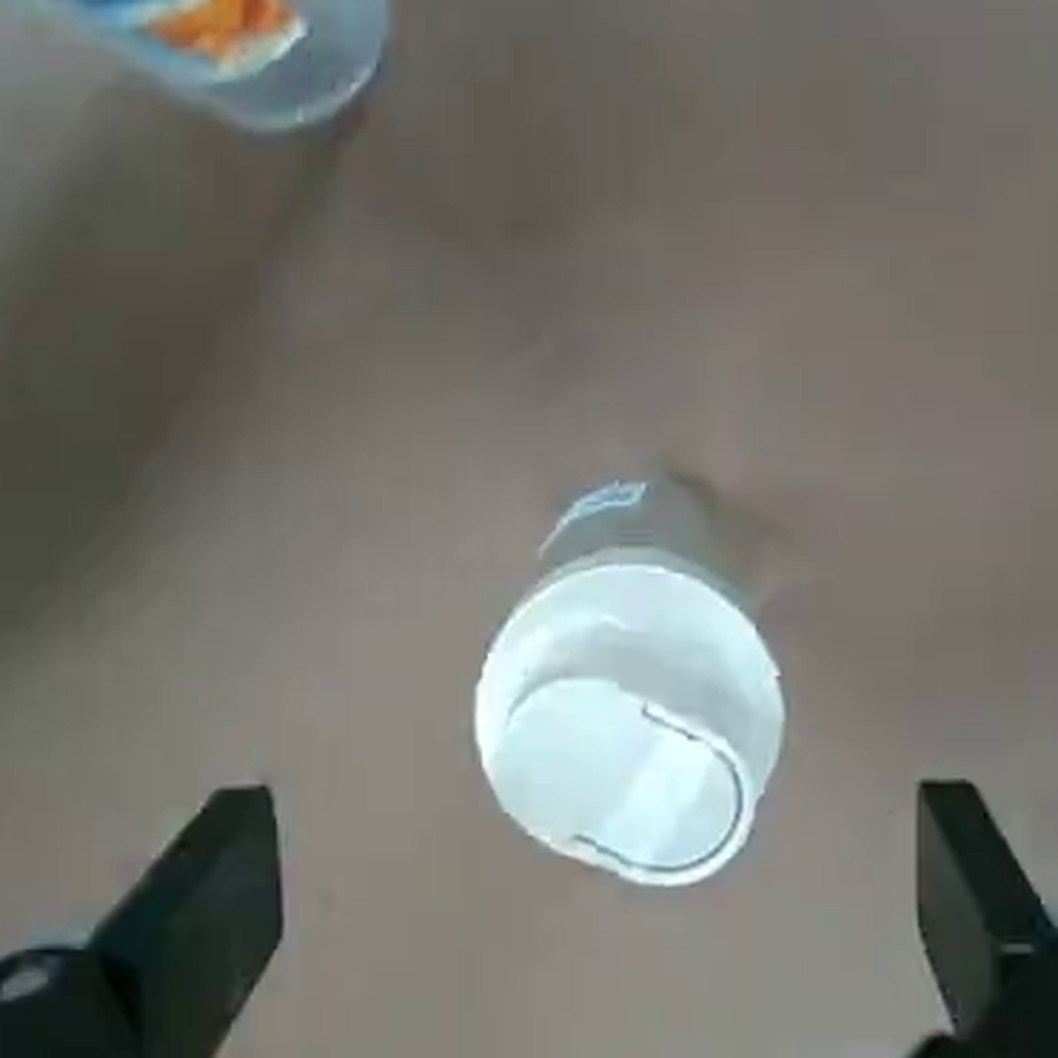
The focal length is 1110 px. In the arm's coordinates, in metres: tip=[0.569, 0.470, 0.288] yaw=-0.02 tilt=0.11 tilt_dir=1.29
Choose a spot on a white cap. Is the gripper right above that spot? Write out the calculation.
White cap: pixel (628, 708)
Spot straight below the gripper: (612, 746)
Gap right in the picture: about 0.003 m
Gap up in the picture: about 0.006 m
Picture right, in the arm's axes = (cos(yaw), sin(yaw)) = (cos(-0.02), sin(-0.02)) = (1.000, -0.020)
Picture up, in the arm's axes = (-sin(yaw), cos(yaw)) = (0.020, 1.000)
Move = gap right * picture right + gap up * picture up = 0.003 * (1.000, -0.020) + 0.006 * (0.020, 1.000) = (0.003, 0.006) m
New position = tip + move = (0.569, 0.470) + (0.003, 0.006) = (0.572, 0.476) m
Distance to move = sqrt(0.003^2 + 0.006^2) = 0.007 m
Lined up (within 0.02 m)? 0.007 < 0.02, so yes
